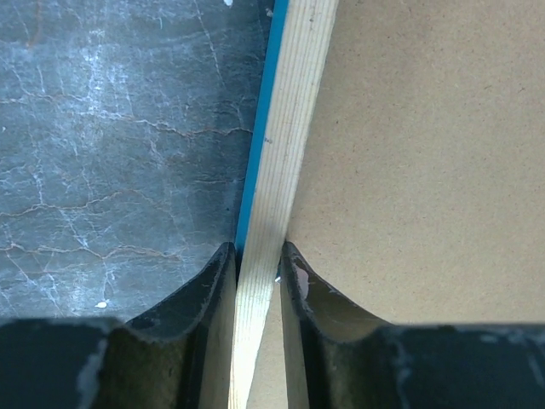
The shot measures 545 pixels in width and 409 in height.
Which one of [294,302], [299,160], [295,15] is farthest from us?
[299,160]

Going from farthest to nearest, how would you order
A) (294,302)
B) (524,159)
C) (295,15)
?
(524,159) → (295,15) → (294,302)

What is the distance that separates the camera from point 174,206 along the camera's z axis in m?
0.144

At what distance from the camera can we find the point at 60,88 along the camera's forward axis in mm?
117

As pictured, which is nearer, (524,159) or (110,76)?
(110,76)

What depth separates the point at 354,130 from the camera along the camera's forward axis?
0.141m

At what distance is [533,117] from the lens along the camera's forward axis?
15.0 centimetres

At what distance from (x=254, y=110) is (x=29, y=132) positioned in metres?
0.077

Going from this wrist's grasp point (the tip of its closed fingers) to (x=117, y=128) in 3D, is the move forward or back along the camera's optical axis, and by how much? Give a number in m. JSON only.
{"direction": "back", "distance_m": 0.023}

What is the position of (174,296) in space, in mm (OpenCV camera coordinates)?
(-24, 22, 88)

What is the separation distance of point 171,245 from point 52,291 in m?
0.055

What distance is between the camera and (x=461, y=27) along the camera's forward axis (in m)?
0.130

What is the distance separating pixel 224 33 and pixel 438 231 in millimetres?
124

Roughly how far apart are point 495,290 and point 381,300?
2.43 inches

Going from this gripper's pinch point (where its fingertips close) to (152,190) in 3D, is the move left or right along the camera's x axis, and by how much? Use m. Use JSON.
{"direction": "left", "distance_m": 0.040}

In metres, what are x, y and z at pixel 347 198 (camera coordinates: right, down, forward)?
(0.031, -0.003, 0.153)

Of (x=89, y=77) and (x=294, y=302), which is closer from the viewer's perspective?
(x=294, y=302)

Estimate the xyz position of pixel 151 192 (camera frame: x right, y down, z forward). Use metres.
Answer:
(-0.046, -0.004, 0.139)

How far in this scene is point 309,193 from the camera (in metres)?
0.150

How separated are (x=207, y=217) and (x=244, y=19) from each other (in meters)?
0.074

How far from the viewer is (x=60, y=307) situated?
0.156 meters

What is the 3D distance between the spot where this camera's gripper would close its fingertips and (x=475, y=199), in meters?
0.099

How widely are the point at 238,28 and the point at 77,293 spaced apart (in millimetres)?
125

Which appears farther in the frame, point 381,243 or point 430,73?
point 381,243

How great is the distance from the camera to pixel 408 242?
169 millimetres

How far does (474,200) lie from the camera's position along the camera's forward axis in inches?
6.46

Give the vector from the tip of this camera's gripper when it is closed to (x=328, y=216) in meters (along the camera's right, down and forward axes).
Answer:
(0.030, -0.014, 0.007)
